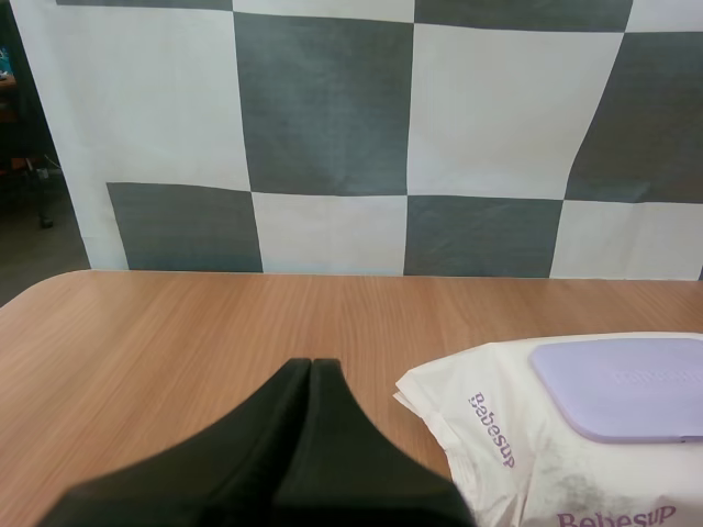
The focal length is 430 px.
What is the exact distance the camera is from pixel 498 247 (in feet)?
1.423

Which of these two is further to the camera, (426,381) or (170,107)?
(170,107)

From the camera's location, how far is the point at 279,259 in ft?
1.501

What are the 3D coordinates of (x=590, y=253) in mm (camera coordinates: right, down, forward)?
(235, -10, 432)

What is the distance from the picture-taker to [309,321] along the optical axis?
1.287 feet

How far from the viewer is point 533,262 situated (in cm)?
43.9

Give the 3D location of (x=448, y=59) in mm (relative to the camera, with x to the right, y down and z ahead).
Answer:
(74, -168, 352)

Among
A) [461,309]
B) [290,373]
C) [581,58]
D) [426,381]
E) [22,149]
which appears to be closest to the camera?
[290,373]

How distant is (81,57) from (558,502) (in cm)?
47.4

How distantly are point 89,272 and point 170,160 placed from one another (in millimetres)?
173

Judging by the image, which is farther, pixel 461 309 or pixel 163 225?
pixel 163 225

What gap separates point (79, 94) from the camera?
0.388m

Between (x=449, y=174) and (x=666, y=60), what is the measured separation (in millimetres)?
185

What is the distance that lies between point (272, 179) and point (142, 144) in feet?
0.423

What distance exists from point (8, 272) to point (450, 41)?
231.0 cm

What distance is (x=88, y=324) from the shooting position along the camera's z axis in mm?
388

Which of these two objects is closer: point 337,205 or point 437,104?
point 437,104

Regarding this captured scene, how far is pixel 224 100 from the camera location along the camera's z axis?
38.3cm

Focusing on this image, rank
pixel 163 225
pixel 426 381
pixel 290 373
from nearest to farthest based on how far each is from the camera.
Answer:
pixel 290 373 < pixel 426 381 < pixel 163 225

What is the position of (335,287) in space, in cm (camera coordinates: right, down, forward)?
(-2.5, 2.5, 44.5)

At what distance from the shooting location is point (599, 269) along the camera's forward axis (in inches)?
17.27

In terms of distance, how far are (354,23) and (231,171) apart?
0.574 ft

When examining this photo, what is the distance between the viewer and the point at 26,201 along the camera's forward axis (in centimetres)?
269.1
